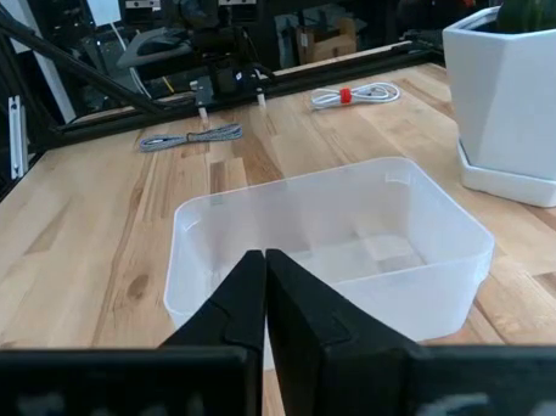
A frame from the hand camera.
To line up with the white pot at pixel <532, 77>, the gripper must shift right.
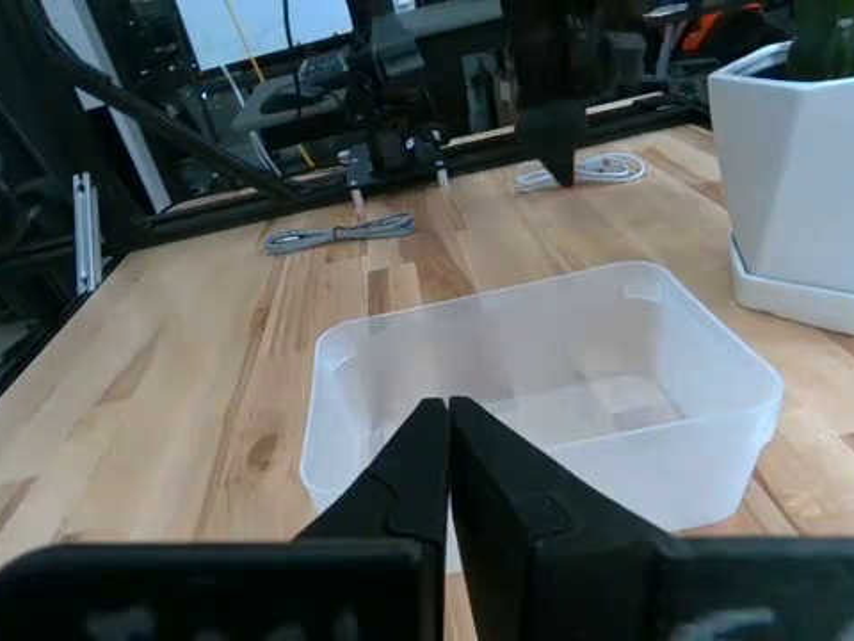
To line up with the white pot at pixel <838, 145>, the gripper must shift right.
